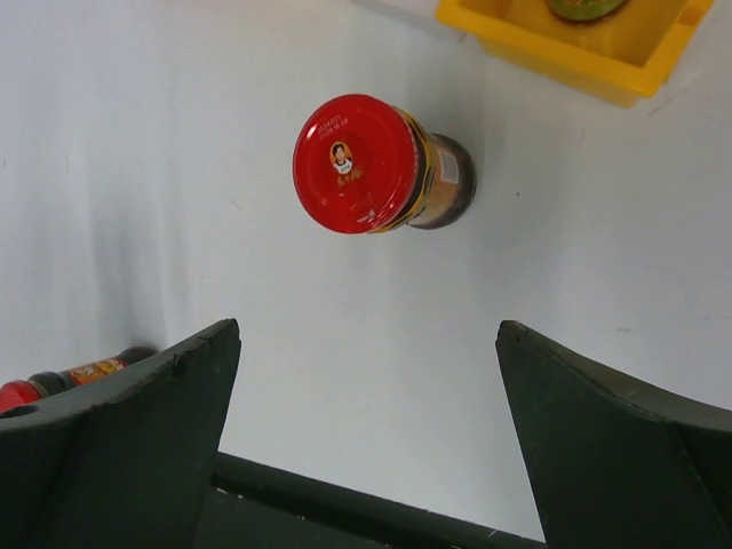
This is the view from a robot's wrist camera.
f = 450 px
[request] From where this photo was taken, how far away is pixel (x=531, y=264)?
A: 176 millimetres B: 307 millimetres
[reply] B
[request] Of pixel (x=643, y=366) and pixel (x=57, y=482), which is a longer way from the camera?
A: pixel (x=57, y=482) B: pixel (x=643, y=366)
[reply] B
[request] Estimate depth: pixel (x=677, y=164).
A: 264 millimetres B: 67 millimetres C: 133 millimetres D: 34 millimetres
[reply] A
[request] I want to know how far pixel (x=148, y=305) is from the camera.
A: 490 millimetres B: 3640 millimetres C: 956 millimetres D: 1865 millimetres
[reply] A
